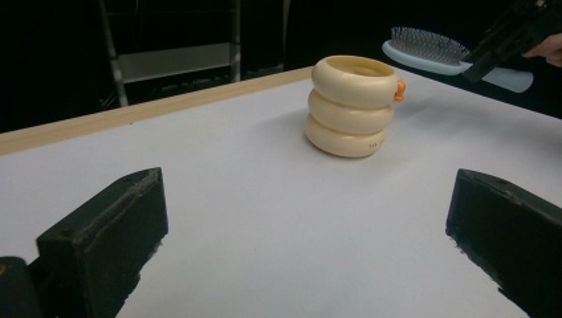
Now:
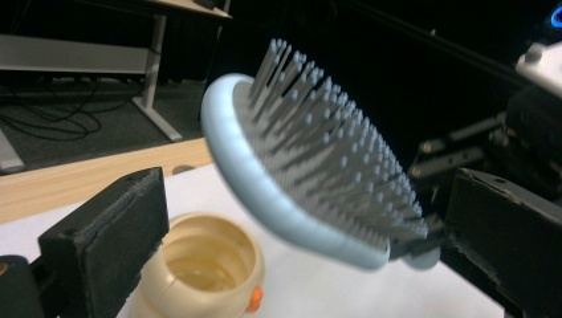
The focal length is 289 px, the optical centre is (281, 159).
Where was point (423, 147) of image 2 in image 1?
moved
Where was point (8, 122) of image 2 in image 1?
hidden
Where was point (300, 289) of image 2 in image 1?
[425, 134]
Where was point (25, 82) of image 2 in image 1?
[145, 94]
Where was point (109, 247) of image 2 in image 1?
on the gripper
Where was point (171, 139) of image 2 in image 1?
hidden
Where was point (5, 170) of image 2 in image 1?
hidden
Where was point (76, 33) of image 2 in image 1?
[174, 43]
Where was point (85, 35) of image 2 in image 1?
[180, 43]
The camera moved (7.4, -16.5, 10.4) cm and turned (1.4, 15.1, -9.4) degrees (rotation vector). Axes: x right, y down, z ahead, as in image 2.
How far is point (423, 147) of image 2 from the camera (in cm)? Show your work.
In image 1: it moved, so can't triangulate
Estimated depth ≈ 19.9 cm
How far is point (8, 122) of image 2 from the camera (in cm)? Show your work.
In image 1: hidden, so can't triangulate
Estimated depth ≈ 129.8 cm
